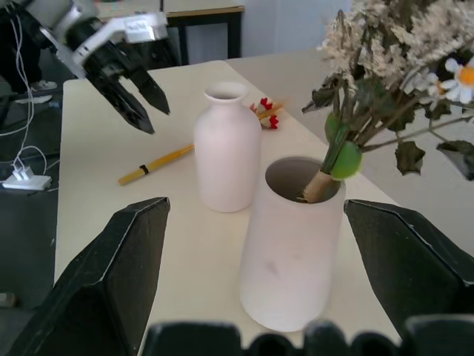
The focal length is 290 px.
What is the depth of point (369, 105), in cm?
15.3
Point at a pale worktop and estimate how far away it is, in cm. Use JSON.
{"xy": [97, 147], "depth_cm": 46.6}
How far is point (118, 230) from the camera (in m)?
0.07
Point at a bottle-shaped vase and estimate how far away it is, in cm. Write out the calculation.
Position in the image: (227, 147)
Endpoints: (228, 81), (228, 212)
Span in pixels = 212 - 81 = 131 px
True span ~ 15.1 cm
Depth = focal length * true span / span in pixels = 290 * 15.1 / 131 = 33.4 cm
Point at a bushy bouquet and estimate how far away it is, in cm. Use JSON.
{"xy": [400, 67], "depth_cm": 13.5}
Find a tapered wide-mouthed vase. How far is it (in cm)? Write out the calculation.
Position in the image: (289, 252)
Endpoints: (245, 236), (335, 251)
Span in pixels = sqrt((335 - 245)**2 + (251 - 236)**2) = 91 px
True span ~ 6.8 cm
Depth = focal length * true span / span in pixels = 290 * 6.8 / 91 = 21.7 cm
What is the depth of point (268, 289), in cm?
22.6
